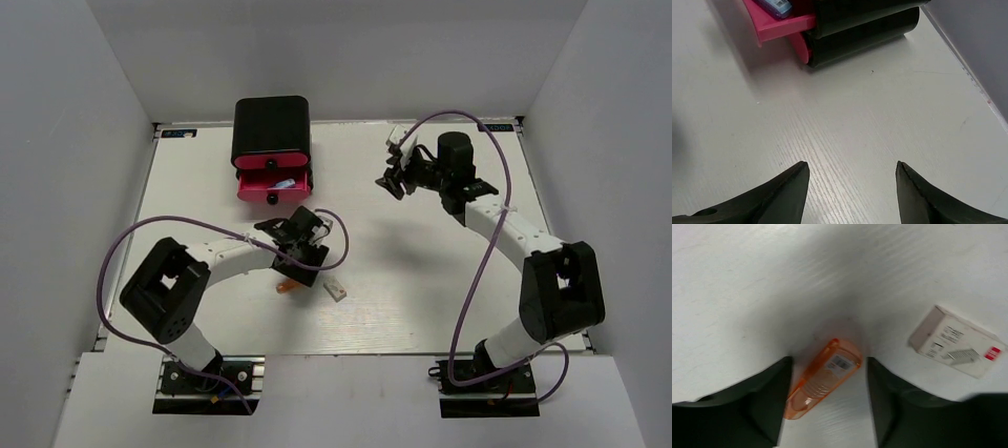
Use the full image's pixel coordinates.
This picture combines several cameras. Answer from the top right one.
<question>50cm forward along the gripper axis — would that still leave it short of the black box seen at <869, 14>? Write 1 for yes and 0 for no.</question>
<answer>0</answer>
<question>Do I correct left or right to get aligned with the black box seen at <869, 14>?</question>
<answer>My answer: right.</answer>
